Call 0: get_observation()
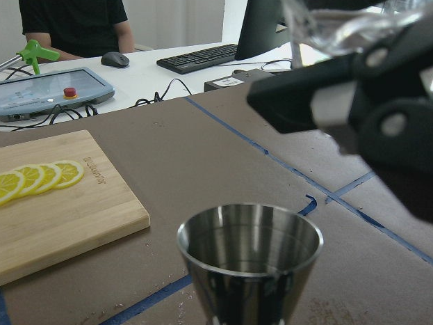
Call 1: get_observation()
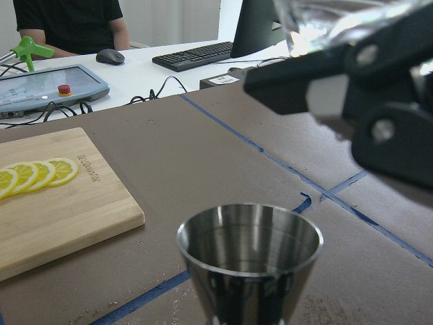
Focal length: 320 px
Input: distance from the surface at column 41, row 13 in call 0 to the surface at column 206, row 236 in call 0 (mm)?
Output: about 1621 mm
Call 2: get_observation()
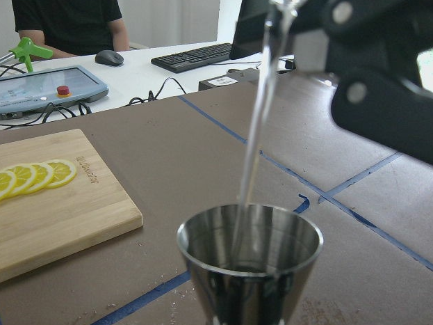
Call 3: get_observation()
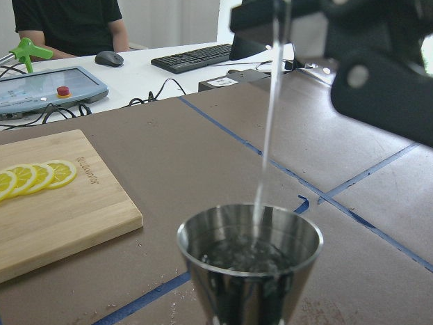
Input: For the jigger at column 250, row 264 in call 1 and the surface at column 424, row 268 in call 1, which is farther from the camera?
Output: the surface at column 424, row 268 in call 1
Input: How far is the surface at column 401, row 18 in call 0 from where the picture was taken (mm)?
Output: about 82 mm
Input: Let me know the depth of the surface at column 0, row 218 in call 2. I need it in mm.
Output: about 350 mm
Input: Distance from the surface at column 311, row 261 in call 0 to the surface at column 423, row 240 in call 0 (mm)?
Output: about 364 mm
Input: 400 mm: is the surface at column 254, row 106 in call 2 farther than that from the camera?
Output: yep
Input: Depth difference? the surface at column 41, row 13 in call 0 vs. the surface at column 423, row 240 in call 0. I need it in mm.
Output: about 1014 mm
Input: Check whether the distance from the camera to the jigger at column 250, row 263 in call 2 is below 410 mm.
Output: yep
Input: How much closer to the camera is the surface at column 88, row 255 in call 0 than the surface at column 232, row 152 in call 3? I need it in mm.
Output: 196 mm
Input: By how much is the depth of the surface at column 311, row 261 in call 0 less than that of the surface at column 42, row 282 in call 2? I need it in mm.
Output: 204 mm
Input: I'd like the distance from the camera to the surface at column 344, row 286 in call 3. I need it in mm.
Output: about 332 mm
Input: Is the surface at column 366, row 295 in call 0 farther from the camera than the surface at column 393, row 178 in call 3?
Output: nope
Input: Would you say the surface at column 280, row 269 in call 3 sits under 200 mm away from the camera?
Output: yep
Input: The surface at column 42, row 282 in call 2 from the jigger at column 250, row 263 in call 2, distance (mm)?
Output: about 235 mm
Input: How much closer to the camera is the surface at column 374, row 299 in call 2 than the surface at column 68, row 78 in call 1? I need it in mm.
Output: 612 mm
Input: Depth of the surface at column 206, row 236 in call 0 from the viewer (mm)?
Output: about 136 mm
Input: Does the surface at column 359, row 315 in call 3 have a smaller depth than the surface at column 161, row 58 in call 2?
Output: yep
